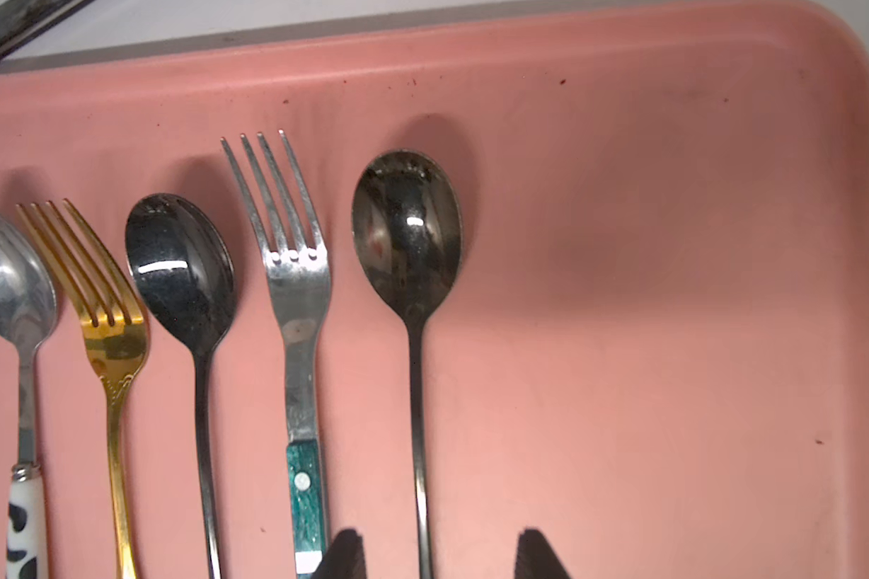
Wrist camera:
Q: Is the end effector's horizontal position to the left of the teal-handled fork near column 298, row 305? Return JSON.
A: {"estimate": false}
Q: Getting the long dark spoon near column 407, row 223 to the pink tray near column 674, row 378 means moving it which way on screen, right or left? Return JSON.
A: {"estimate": "right"}
Q: In the image, does the long dark spoon near column 407, row 223 appear up or down from the pink tray near column 674, row 378? Return JSON.
A: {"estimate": "up"}
Q: Advancing 200 mm: do the gripper fingertips pass the long dark spoon near column 407, row 223? Return JSON.
A: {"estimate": true}
